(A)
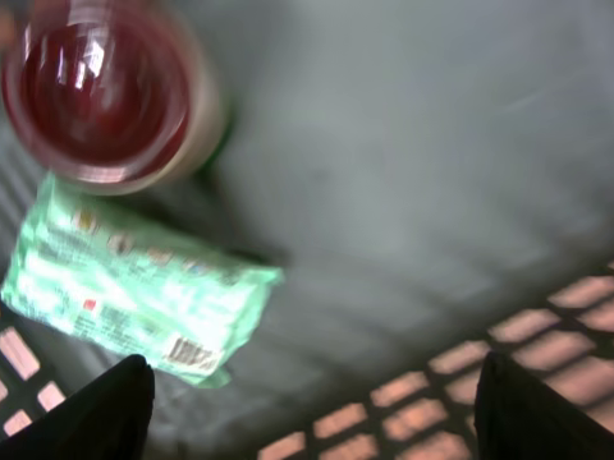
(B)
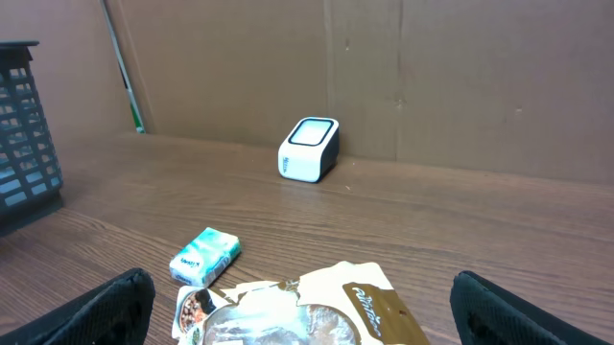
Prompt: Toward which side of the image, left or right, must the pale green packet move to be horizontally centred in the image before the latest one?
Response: Right

